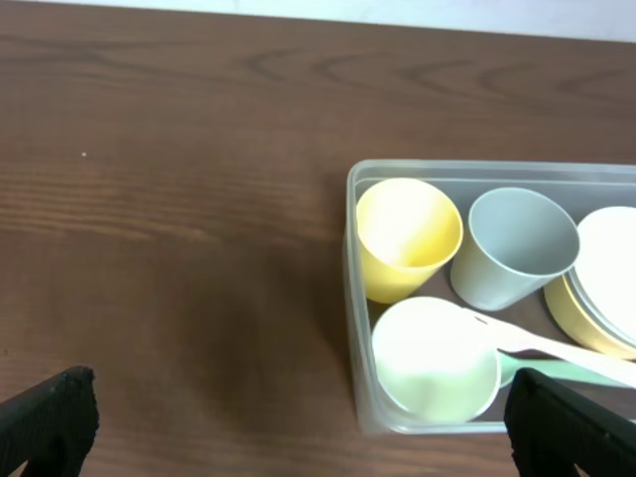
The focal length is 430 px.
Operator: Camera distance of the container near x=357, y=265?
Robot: 26.7cm.
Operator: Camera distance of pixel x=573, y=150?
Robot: 48.7cm.
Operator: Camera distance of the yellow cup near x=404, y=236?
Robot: 36.6cm.
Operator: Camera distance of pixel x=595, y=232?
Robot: 35.4cm.
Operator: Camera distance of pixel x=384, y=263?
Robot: 28.5cm.
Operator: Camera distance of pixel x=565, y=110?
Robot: 52.1cm.
